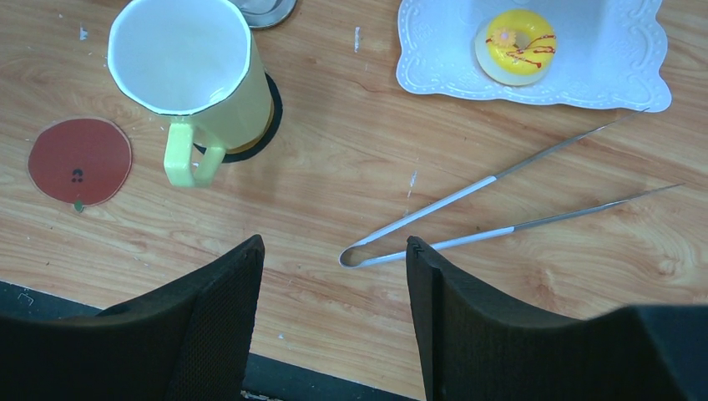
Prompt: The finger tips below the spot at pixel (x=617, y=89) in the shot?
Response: Yes.

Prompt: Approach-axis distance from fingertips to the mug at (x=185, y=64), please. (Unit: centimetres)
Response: Roughly 16.4 centimetres ahead of the tips.

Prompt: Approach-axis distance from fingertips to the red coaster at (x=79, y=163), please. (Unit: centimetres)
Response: Roughly 14.2 centimetres ahead of the tips.

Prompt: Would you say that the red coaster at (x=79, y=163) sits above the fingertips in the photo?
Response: Yes.

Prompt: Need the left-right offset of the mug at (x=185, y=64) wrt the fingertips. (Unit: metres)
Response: 0.117 metres to the left, approximately.

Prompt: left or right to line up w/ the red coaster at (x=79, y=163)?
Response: From what I can see, left.

